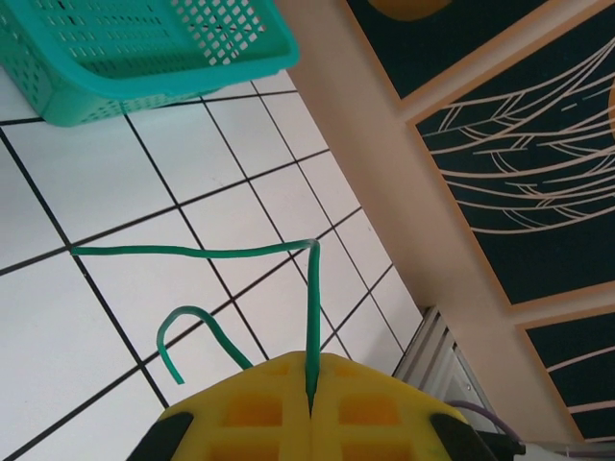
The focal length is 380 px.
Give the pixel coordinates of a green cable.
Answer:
(313,307)

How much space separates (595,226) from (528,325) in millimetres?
174

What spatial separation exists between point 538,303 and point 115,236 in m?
0.561

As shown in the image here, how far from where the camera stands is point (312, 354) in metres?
0.087

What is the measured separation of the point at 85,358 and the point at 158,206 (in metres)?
0.137

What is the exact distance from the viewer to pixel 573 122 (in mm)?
458

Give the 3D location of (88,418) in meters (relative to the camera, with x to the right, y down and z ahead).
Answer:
(-0.140, 0.120, 0.243)

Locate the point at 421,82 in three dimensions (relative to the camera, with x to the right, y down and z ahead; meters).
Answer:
(0.164, -0.213, 0.535)

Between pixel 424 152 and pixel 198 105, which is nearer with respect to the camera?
pixel 198 105

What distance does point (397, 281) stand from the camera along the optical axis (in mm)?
579

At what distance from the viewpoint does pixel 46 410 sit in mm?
230

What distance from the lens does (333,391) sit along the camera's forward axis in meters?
0.072

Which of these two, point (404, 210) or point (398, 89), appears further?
point (404, 210)

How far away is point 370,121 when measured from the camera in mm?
592

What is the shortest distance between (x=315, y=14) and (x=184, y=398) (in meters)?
0.555

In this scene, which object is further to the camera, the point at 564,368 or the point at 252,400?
the point at 564,368

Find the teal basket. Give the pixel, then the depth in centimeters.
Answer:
(145, 58), 38.0 centimeters

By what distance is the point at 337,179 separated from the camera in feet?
1.843

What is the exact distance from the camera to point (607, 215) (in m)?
0.471
